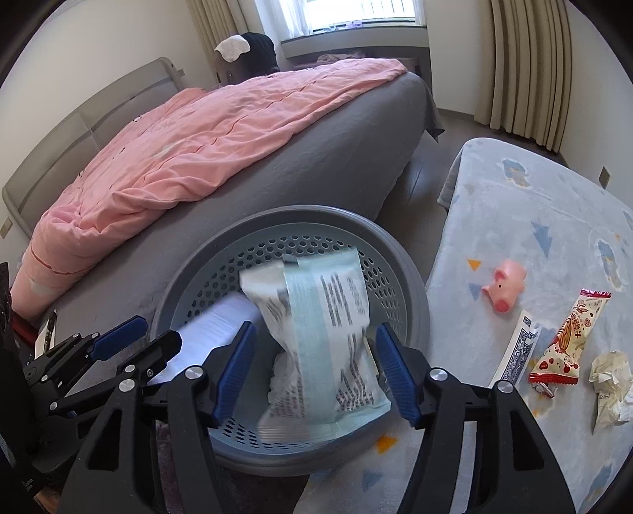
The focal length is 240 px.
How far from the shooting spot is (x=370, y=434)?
0.12 m

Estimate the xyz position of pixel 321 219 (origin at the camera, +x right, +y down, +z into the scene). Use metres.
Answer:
(0.005, -0.049, 0.261)

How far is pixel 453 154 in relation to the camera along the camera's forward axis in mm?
1115

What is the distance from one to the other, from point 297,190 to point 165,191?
7.80 inches

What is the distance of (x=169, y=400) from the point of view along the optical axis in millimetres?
57

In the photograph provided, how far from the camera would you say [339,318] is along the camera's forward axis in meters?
0.13

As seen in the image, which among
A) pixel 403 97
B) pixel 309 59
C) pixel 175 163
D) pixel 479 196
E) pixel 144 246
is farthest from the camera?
pixel 309 59

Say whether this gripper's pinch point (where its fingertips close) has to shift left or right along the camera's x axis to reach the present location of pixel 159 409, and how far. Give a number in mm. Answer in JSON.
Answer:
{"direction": "left", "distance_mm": 57}

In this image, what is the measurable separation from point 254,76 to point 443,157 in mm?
1450

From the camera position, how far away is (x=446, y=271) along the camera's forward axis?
0.657 feet

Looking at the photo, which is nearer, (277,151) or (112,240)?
(112,240)

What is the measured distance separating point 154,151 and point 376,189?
1.725 feet

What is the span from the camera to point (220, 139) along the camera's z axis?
1.267 ft

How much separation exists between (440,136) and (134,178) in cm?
159.0

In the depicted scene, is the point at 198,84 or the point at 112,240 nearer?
the point at 112,240

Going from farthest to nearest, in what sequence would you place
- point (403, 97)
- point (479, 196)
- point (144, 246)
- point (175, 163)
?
1. point (403, 97)
2. point (175, 163)
3. point (144, 246)
4. point (479, 196)

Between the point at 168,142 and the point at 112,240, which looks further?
the point at 168,142

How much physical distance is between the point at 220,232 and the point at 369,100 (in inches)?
19.87

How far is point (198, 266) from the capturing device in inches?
10.30

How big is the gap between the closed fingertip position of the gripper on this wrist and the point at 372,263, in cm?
13.7

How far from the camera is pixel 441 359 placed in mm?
156

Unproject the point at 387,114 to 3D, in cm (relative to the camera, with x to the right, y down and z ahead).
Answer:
(18.2, -38.8, 52.4)

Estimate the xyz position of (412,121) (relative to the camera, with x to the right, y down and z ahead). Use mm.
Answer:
(328, -493, 684)

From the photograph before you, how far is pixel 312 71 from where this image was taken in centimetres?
66.1

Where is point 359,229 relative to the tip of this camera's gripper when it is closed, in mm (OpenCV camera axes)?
(40, -70, 105)

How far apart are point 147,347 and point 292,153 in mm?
345

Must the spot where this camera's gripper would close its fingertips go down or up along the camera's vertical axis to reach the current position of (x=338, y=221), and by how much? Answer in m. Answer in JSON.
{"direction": "up", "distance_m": 0.082}
